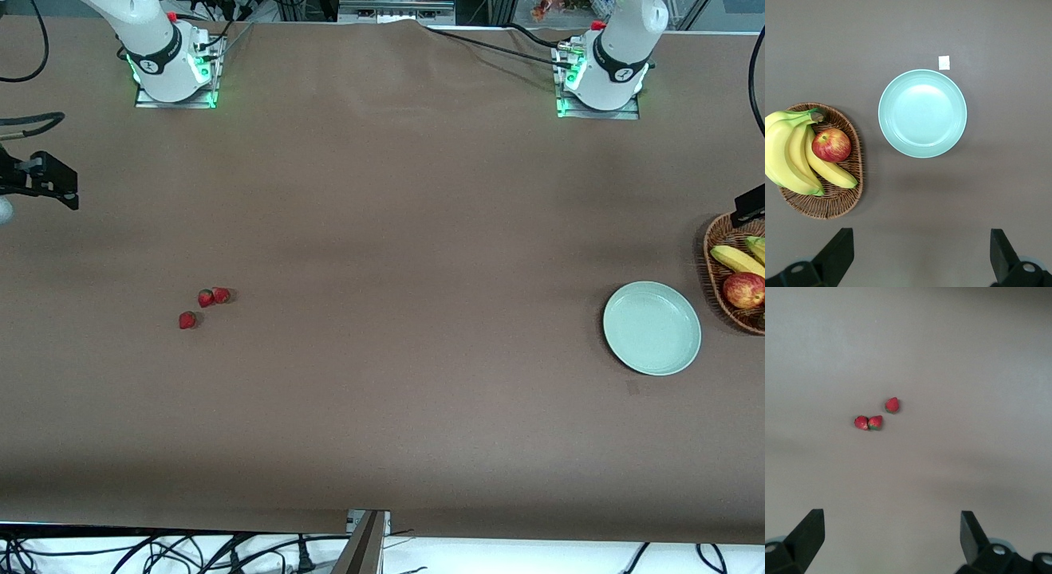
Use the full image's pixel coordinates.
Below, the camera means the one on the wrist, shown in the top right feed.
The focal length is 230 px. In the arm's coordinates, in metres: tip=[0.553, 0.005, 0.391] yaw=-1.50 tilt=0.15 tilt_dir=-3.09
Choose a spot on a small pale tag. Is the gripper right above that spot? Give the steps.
Small pale tag: pixel (944, 62)
Where the gripper would land: (933, 133)
Gap right in the image ~ 0.027 m
Gap up in the image ~ 0.159 m
Image right, in the arm's axes = (cos(yaw), sin(yaw)) = (cos(-1.50), sin(-1.50)) = (0.071, -0.997)
Image up, in the arm's axes = (-sin(yaw), cos(yaw)) = (0.997, 0.071)
Move = gap right * image right + gap up * image up = 0.027 * (0.071, -0.997) + 0.159 * (0.997, 0.071) = (0.160, -0.016) m
Target = tip + move = (0.553, 0.005) + (0.160, -0.016) = (0.713, -0.011) m
Length of the move = sqrt(0.160**2 + (-0.016)**2) = 0.161 m
Lined up (within 0.02 m)? 0.161 >= 0.02, so no
